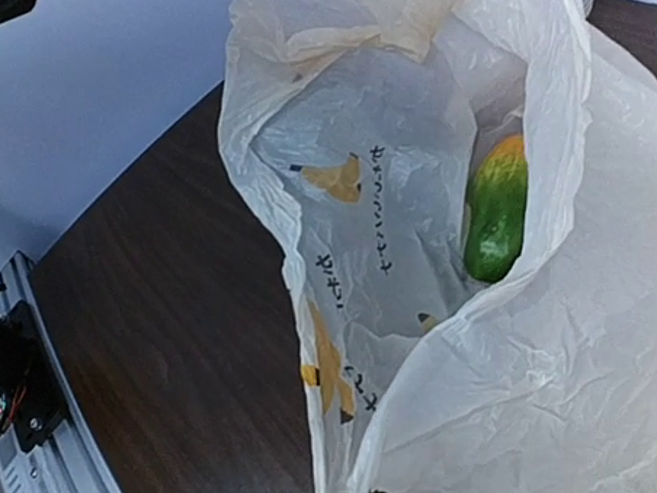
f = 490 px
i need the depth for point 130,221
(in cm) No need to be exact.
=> Roughly 53 centimetres.
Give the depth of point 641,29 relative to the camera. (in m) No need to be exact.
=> Roughly 0.41 metres from the viewpoint.
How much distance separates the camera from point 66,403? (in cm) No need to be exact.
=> Its depth is about 40 centimetres.
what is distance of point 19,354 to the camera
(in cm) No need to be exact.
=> Roughly 42 centimetres from the viewpoint.
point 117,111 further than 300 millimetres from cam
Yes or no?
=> yes
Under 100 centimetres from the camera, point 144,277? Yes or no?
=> yes
